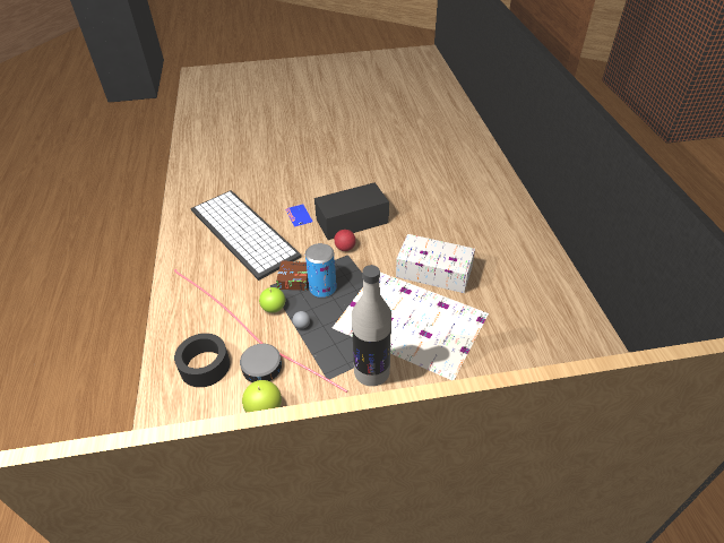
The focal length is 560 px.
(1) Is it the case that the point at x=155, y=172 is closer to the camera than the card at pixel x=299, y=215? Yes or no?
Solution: No
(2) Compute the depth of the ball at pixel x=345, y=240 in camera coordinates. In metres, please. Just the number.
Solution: 1.40
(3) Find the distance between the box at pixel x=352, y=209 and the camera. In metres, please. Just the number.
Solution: 1.44
